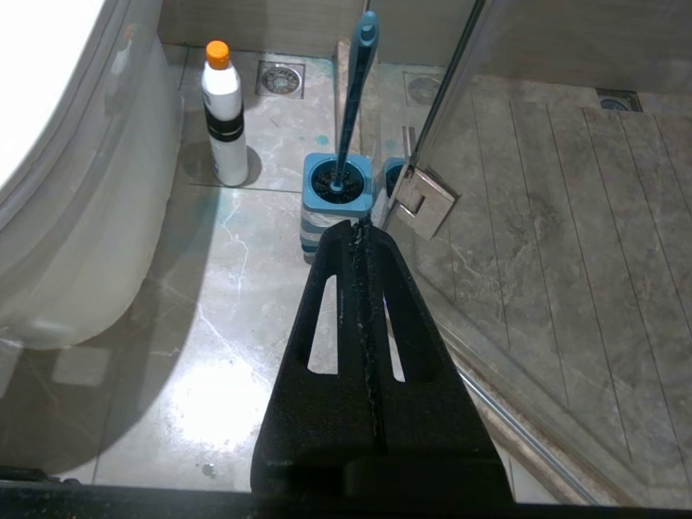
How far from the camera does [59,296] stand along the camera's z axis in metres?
0.477

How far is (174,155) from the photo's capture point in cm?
78.8

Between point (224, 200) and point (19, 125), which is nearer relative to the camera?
point (19, 125)

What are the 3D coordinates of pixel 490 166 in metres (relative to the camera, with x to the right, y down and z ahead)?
(0.122, -0.080, 0.409)

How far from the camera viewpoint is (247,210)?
75.4cm

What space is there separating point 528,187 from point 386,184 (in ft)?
0.700

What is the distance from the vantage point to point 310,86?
88.0cm

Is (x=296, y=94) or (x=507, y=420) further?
(x=296, y=94)

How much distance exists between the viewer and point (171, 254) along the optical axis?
2.309 feet

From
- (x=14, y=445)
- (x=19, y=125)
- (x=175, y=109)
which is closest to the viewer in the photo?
(x=19, y=125)

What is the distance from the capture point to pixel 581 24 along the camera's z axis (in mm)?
299

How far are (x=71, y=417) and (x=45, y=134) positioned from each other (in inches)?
17.23

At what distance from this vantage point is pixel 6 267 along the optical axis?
0.330m

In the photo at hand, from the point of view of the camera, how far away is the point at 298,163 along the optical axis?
807mm

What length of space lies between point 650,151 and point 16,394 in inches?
29.86

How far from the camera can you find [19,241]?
32.9cm

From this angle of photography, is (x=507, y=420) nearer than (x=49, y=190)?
No

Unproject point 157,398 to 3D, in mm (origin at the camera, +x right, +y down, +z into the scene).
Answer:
(-258, 190, 611)

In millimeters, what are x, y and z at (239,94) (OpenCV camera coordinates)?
(-148, -227, 629)

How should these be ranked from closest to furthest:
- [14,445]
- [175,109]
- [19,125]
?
1. [19,125]
2. [14,445]
3. [175,109]

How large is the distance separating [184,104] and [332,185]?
0.391 meters

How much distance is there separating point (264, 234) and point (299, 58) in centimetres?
39.2

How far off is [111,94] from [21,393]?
45.2 centimetres
